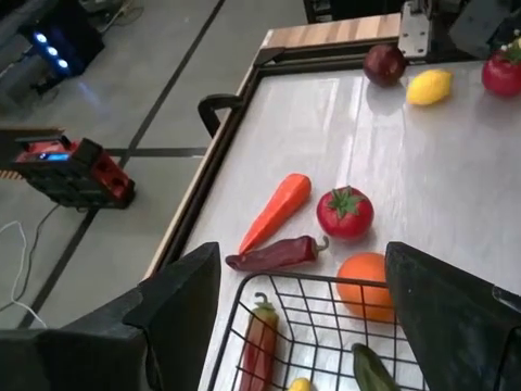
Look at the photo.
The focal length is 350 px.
Prompt: To turn away from the red apple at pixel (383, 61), should the wrist camera pan right or left?
1: left
2: right
Response: 1

Prompt: Suppose the lens is sharp at the distance of the red apple. Is the orange at pixel (361, 266) blurry from being in front of the focus or behind the focus?
1: behind the focus
2: in front of the focus
Response: 2

Prompt: Cropping away the half of the image without the red apple, which half would be kept, left or right?
1: left
2: right
Response: 2

Prompt: In a depth map from this camera where larger values mean farther, would the orange at pixel (361, 266) have a larger value than the red apple?
1: yes
2: no
Response: 2

Prompt: Between saying the red tomato at pixel (345, 207) is on the photo's right and saying it is on the photo's left, which is accurate, the first or the second?
1: the first
2: the second
Response: 1

